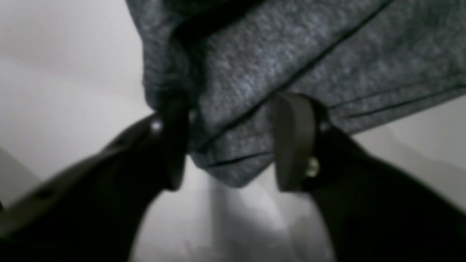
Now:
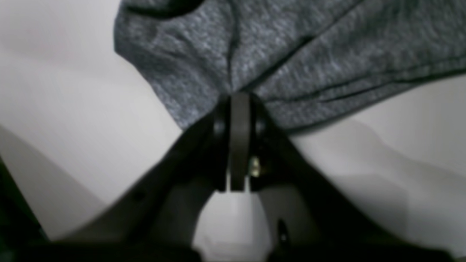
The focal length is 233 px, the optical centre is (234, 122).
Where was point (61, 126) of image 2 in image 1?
[50, 128]
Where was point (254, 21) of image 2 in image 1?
[277, 14]
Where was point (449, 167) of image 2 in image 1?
out of view
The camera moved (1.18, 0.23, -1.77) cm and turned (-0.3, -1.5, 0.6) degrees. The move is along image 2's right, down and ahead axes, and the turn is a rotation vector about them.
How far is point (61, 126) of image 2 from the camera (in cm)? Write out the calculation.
Same point in image 1: (50, 128)
Lens distortion: small
Corrected for the turn = (50, 128) rotated by (0.3, 1.5, -0.6) degrees = (60, 129)
Disparity in y = 129 − 126 = 3 px, too small to triangulate
Depth by eye ≈ 21.9 cm
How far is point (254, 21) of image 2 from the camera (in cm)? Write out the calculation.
Same point in image 1: (277, 14)
Lens distortion: small
Corrected for the turn = (277, 14) rotated by (0.3, 1.5, -0.6) degrees = (282, 11)
Disparity in x = 282 − 254 = 28 px
Pixels from centre = 282 − 234 = 48 px
Depth = (focal length × move right − pixels from centre × move ahead) / disparity = (233 × 1.18 − 48 × (-1.77)) / 28 = (274.94 − (-84.96)) / 28 = 359.9 / 28 = 12.9 cm
